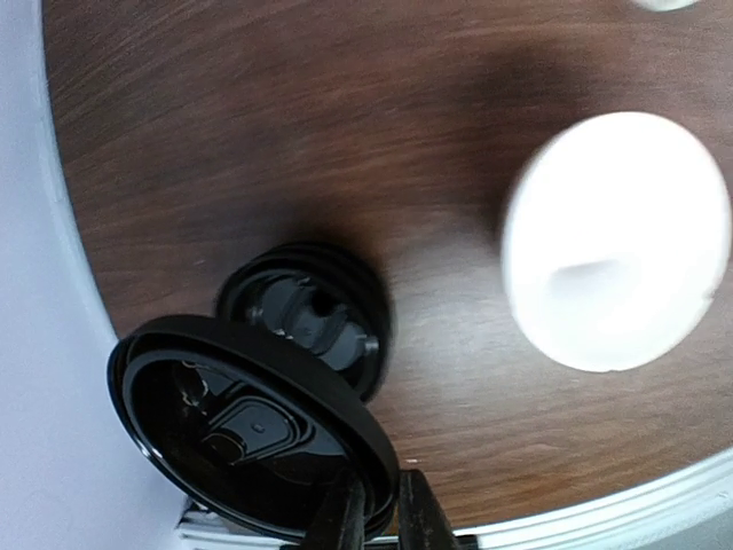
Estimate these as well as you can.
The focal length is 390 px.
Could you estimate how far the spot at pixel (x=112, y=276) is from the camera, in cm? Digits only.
22.7
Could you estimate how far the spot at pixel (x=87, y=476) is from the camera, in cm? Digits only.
23.3
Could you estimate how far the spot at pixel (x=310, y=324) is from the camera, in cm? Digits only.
18.5
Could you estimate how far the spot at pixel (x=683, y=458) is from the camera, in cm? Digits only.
26.0
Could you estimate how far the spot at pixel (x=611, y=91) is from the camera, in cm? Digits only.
17.0
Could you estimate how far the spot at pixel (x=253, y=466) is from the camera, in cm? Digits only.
11.2
